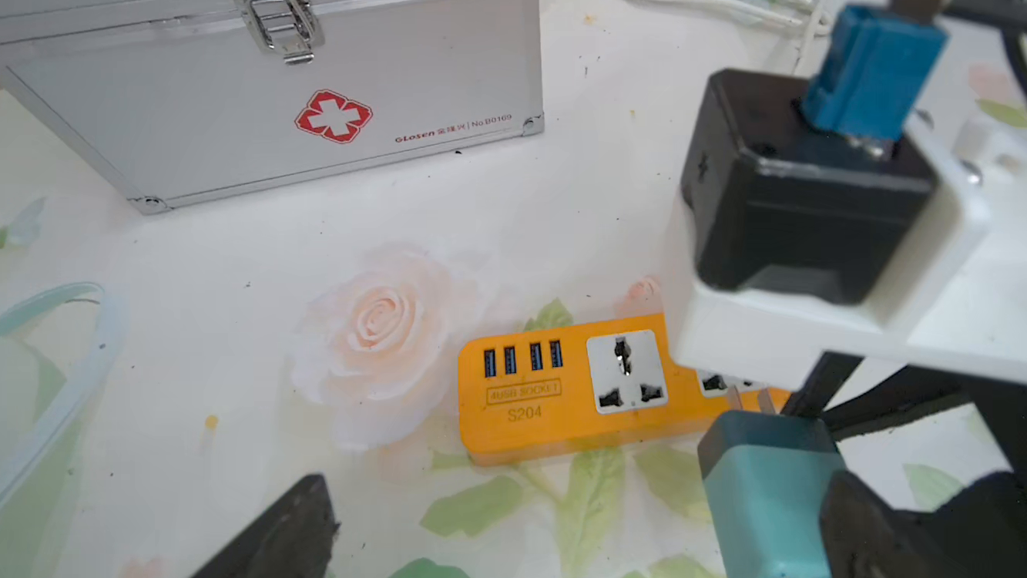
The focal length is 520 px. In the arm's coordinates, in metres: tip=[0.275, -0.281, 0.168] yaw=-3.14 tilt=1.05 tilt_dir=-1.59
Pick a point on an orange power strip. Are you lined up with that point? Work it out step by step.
Orange power strip: at (570, 389)
Spot straight below the gripper: (573, 549)
Gap right in the image: about -0.002 m
Gap up in the image: about 0.058 m
Image right, in the arm's axes = (cos(yaw), sin(yaw)) = (cos(-3.14), sin(-3.14)) = (-1.000, -0.002)
Image up, in the arm's axes = (-sin(yaw), cos(yaw)) = (0.002, -1.000)
Move = gap right * image right + gap up * image up = -0.002 * (-1.000, -0.002) + 0.058 * (0.002, -1.000) = (0.002, -0.058) m
Target = tip + move = (0.275, -0.281) + (0.002, -0.058) = (0.277, -0.339) m
Distance to move = sqrt(0.002^2 + (-0.058)^2) = 0.058 m
Lined up (within 0.02 m)? 0.058 >= 0.02, so no
